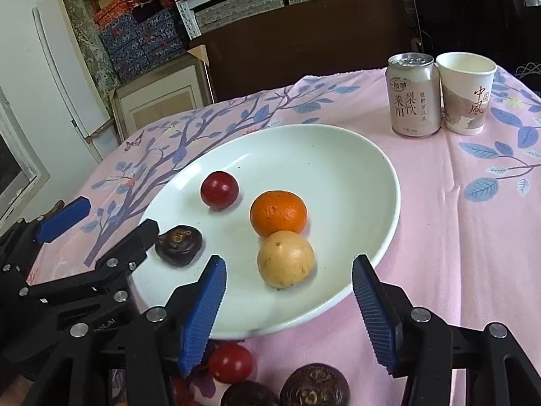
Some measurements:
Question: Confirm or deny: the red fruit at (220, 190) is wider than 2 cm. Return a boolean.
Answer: True

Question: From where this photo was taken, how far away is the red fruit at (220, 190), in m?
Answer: Around 0.28 m.

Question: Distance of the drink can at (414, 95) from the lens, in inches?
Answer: Around 11 in.

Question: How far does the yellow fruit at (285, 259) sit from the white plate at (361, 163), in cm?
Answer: Around 13 cm.

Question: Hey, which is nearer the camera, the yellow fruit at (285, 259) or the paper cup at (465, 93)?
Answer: The yellow fruit.

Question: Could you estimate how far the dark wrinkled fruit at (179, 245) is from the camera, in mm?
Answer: Around 237 mm.

